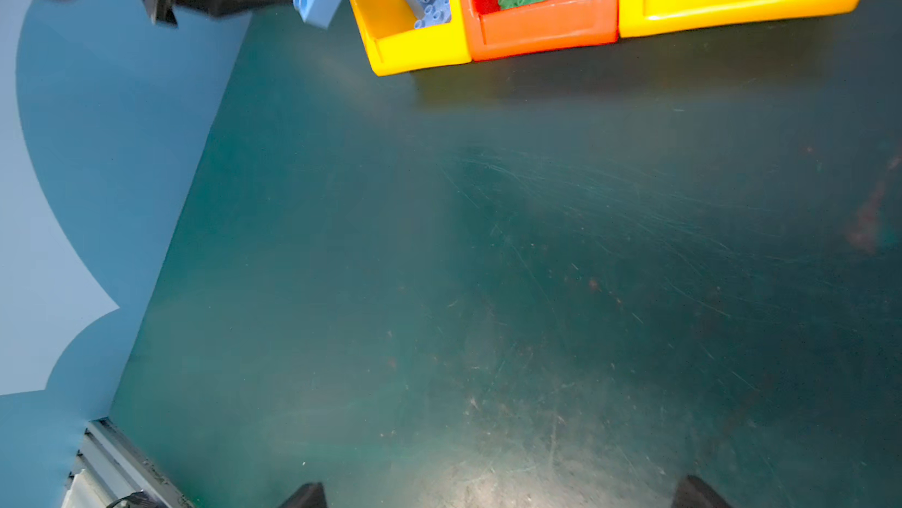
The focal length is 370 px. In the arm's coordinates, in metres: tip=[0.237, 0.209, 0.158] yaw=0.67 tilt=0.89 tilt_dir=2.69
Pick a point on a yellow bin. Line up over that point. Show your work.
Yellow bin: at (402, 49)
Spot straight below the gripper: (598, 456)
Offset right in the image ≈ -0.132 m
Offset up in the image ≈ 0.318 m
Image right, in the arm's axes = (cos(yaw), sin(yaw)) = (cos(0.67), sin(0.67)) = (0.784, 0.621)
Image up, in the arm's axes = (-sin(yaw), cos(yaw)) = (-0.621, 0.784)
Move = offset right × image right + offset up × image up = -0.132 × (0.784, 0.621) + 0.318 × (-0.621, 0.784) = (-0.301, 0.167) m
Goal = tip + move = (0.237, 0.209) + (-0.301, 0.167) = (-0.064, 0.376) m
Distance to move = √((-0.301)² + 0.167²) = 0.344 m
Lined up already (within 0.02 m)? 0.344 ≥ 0.02, so no
